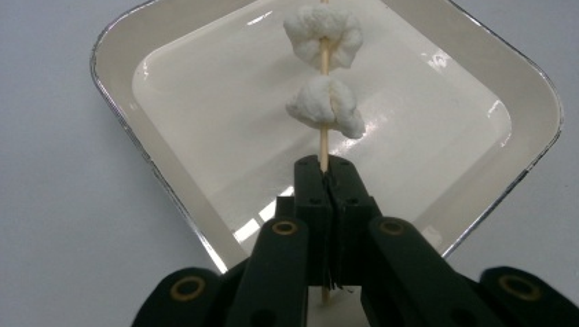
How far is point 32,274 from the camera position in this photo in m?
0.10

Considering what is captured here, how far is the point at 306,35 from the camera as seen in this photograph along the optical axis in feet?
0.37

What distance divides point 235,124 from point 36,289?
0.09 m

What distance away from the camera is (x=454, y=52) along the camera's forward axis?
0.15m

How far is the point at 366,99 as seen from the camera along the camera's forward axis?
0.14 meters

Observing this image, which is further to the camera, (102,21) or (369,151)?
(102,21)

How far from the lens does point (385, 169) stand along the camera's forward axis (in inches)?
4.81

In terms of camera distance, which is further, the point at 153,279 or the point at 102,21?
the point at 102,21

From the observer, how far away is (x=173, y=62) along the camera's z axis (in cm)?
13.7

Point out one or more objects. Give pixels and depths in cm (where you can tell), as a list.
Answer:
- thin wooden skewer (323, 139)
- white square tray (123, 87): 12.3 cm

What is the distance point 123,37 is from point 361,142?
0.11 metres

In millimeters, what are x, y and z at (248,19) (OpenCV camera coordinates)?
(-21, -72, 150)

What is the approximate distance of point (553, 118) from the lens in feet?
0.39

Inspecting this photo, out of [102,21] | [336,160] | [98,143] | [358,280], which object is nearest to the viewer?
[358,280]

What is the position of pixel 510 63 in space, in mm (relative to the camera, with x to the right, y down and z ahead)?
(99, -45, 132)

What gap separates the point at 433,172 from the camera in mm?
123

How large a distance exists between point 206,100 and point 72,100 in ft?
0.19
